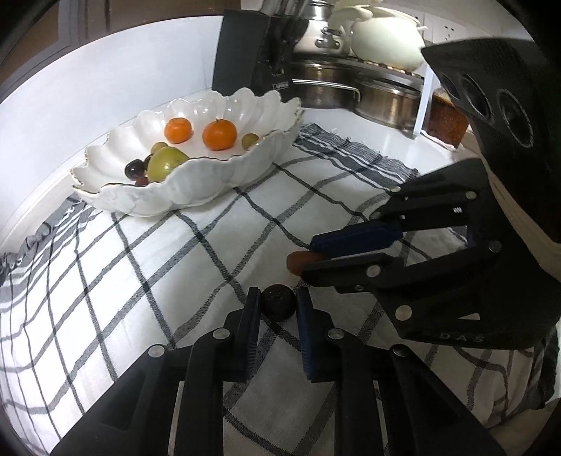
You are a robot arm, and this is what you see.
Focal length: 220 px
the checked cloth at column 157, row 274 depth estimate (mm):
151
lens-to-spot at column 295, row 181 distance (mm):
222
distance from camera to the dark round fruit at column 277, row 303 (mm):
114
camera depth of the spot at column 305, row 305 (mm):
102
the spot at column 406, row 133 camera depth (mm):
351
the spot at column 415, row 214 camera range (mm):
107
